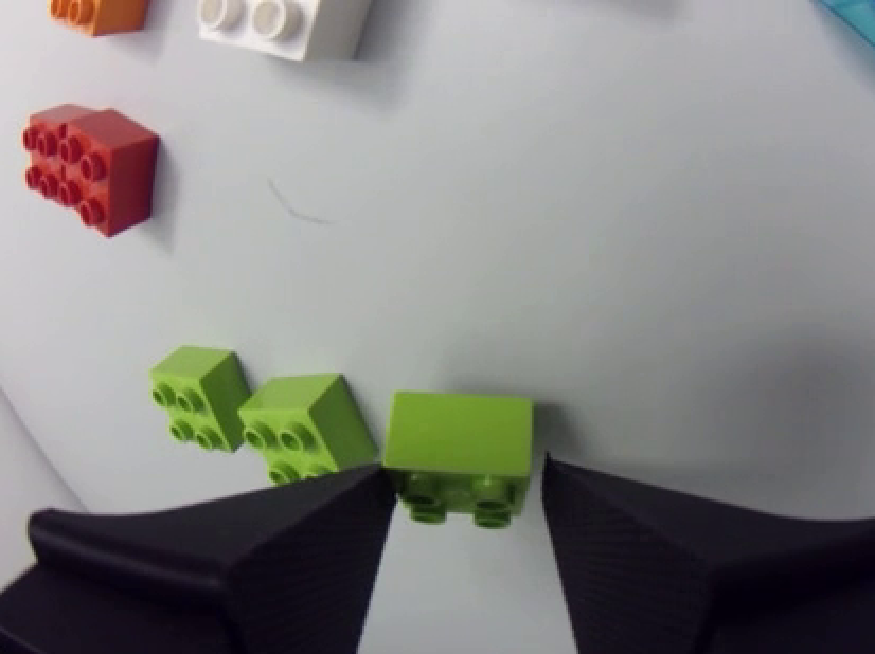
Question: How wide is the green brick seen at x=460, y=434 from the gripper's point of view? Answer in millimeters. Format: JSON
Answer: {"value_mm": 31}

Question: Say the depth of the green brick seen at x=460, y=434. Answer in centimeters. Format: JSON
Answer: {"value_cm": 10.2}

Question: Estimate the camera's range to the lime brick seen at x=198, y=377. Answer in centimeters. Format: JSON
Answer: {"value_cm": 13.8}

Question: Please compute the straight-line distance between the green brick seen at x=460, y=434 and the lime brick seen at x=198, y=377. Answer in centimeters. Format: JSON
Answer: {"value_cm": 9.2}

